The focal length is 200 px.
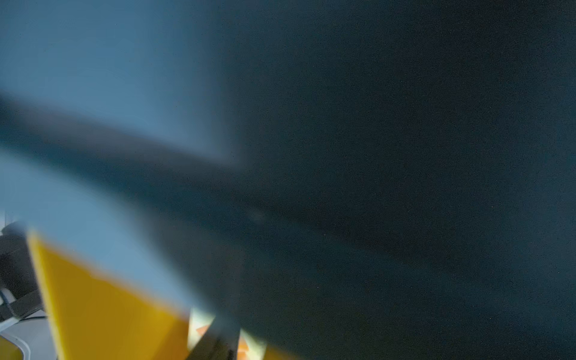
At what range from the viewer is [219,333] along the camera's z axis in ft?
0.236

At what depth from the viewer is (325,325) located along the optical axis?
7.9cm

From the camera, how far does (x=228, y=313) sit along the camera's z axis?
8.4cm

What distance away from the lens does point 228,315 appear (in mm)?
83

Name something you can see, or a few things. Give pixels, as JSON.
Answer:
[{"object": "packet", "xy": [249, 346]}]

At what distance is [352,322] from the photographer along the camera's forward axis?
7.7 cm

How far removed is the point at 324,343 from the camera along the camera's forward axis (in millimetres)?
79

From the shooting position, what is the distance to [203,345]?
0.213 ft

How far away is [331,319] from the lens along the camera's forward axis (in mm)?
80
